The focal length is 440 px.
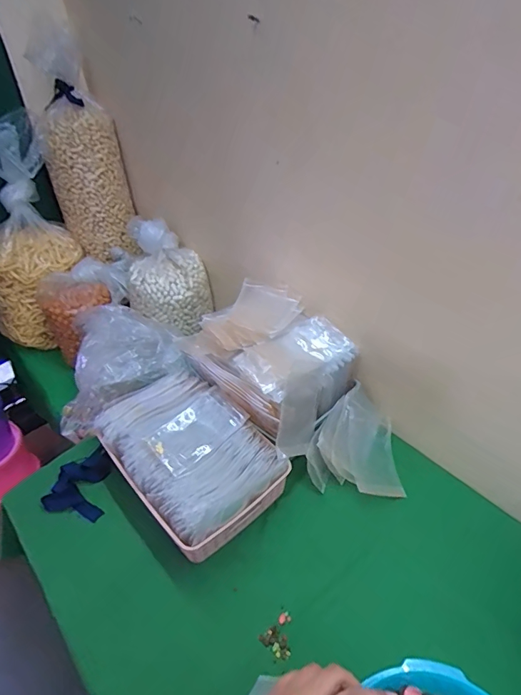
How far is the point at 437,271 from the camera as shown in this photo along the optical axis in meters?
0.823

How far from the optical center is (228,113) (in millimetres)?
958

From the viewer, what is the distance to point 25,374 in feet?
4.819

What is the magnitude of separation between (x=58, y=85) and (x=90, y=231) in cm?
42.0

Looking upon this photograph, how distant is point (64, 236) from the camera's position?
4.408 ft

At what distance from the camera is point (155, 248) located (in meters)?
1.174

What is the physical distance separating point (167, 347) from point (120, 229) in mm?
563

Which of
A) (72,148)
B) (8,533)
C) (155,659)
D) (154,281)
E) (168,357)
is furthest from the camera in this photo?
(72,148)

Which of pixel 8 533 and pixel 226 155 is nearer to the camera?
pixel 8 533

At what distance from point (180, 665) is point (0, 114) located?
4.835 feet

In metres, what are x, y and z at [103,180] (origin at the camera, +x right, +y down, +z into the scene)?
(-0.466, -0.494, 1.298)

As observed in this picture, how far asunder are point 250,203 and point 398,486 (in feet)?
2.255

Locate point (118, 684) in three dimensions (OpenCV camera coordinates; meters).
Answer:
(-0.224, 0.530, 0.689)

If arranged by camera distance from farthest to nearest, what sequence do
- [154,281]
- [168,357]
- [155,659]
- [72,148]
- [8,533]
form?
1. [72,148]
2. [154,281]
3. [168,357]
4. [8,533]
5. [155,659]

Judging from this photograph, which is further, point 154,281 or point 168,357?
point 154,281

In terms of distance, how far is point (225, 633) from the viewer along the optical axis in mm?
716

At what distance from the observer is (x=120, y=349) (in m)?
1.013

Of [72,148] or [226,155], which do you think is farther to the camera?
[72,148]

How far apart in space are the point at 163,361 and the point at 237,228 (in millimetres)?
371

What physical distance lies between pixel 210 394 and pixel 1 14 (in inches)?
48.04

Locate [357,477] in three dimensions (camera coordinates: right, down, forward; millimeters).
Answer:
(175, 233, 789)

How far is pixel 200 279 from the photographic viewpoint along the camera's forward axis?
1.172 m

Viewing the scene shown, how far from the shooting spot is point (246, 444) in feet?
2.535
